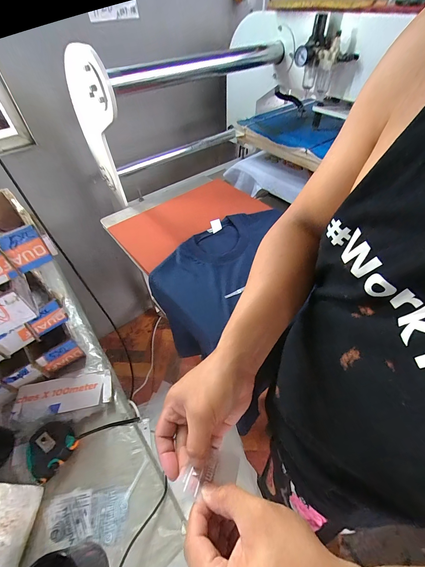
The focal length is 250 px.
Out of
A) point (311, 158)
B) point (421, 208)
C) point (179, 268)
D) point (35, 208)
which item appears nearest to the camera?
point (421, 208)

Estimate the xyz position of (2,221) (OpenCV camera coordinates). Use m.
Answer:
(-0.400, -0.118, 0.486)

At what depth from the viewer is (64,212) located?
0.880m

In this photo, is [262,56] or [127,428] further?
[262,56]

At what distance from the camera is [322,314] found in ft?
0.986

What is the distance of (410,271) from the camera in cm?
17.6

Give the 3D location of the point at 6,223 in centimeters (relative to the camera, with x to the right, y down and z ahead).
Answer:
(-39.6, -11.7, 49.0)

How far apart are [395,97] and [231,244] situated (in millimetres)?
439

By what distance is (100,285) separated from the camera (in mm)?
1289

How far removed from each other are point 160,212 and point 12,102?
48.7cm

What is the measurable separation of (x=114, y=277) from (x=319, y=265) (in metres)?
1.206

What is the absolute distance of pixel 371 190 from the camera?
0.652ft

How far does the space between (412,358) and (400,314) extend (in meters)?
0.034

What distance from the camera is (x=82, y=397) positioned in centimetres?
51.1

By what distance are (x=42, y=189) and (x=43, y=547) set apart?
2.915 ft

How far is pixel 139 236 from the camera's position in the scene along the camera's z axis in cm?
74.9

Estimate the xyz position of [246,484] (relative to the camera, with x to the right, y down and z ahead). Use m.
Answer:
(0.089, 0.515, 0.648)

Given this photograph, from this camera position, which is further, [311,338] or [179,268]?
[179,268]

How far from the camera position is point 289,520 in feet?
0.608

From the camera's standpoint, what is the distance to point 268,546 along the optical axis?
0.172 metres

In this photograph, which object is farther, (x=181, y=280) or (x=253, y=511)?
(x=181, y=280)

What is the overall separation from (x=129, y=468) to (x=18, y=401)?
0.261 m

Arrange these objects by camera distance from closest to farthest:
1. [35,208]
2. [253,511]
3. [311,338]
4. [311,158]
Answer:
[253,511], [311,338], [311,158], [35,208]
